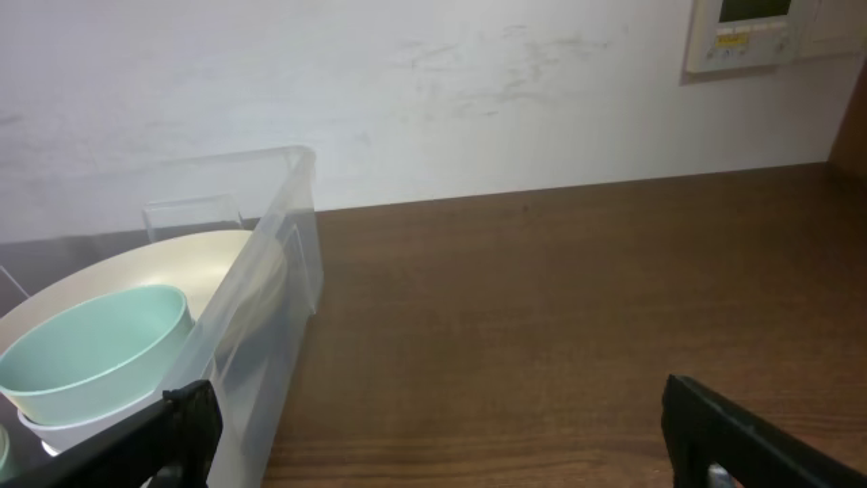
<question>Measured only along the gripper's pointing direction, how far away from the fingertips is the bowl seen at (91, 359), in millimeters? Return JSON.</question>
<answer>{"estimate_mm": 105}</answer>
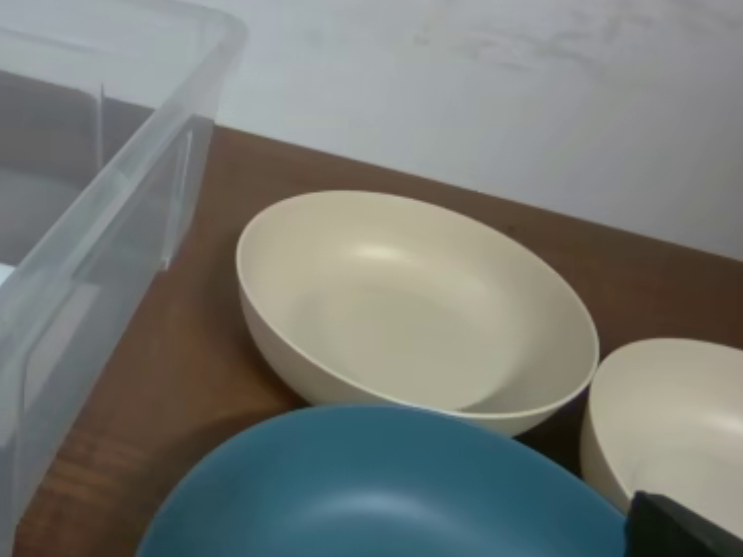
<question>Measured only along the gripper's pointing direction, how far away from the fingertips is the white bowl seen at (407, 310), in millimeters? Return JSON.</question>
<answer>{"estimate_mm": 316}</answer>
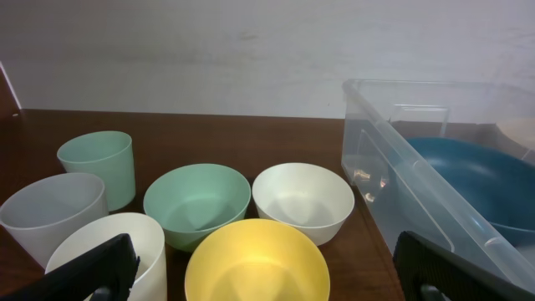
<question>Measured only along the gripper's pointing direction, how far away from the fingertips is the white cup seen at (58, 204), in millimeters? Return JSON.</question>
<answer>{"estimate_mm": 151}</answer>
